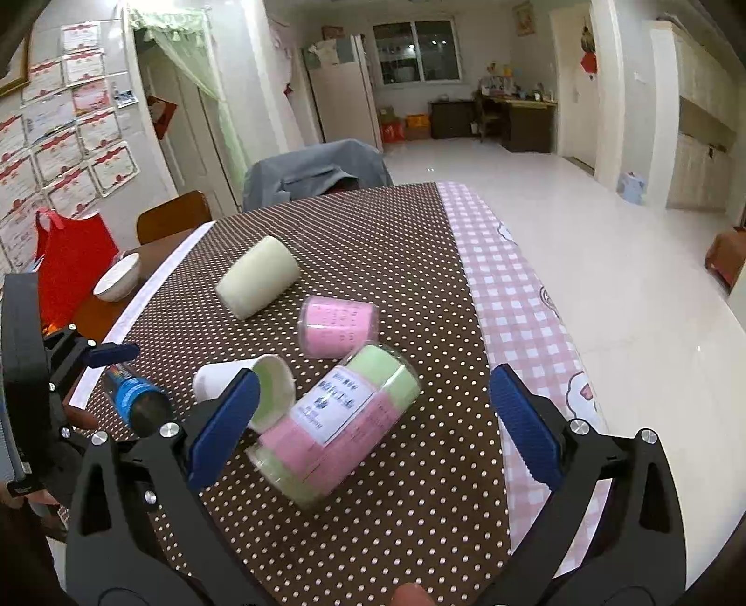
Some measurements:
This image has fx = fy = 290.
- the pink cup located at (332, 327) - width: 0.074 meters.
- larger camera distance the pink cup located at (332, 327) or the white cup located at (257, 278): The white cup.
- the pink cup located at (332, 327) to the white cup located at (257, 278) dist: 0.146 meters.
